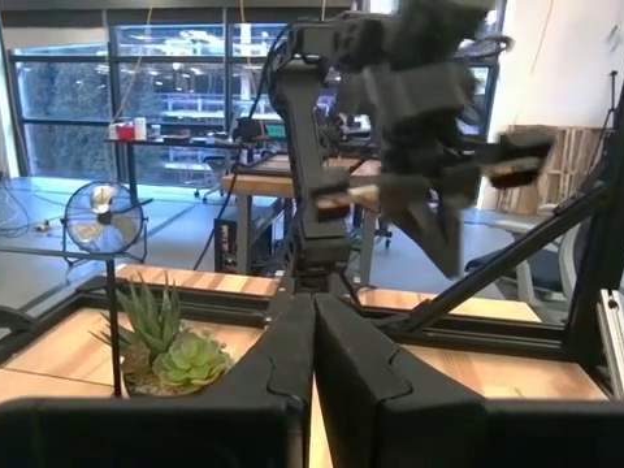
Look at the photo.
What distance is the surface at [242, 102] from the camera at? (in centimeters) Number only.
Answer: 430.9
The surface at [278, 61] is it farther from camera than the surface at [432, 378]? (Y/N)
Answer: Y
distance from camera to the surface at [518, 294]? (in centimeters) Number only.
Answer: 207.4
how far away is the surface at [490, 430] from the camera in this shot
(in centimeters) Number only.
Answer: 3.6
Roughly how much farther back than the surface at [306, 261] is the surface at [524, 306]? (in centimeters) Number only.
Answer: 14.6
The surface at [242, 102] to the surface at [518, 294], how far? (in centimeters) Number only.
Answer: 325.6
